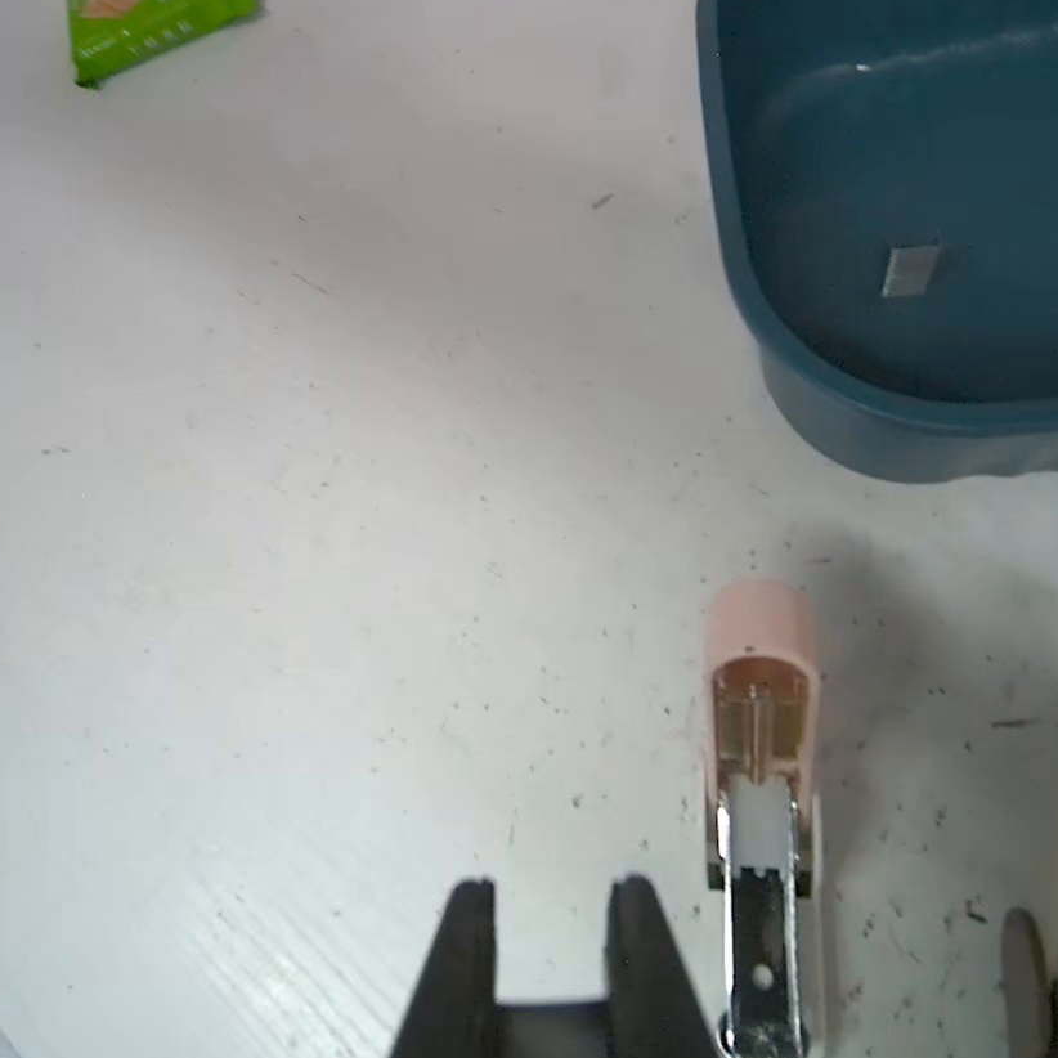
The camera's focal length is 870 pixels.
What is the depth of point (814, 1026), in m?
0.191
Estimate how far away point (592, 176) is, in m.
0.299
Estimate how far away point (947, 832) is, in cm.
20.5
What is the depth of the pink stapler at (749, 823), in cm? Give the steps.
True size ≈ 2.4 cm
Opposite edges: (704, 823), (813, 824)
Size in pixels = √((813 - 704)² + (824 - 823)²) = 109 px
Depth = focal length × true size / size in pixels = 870 × 2.4 / 109 = 19.2 cm
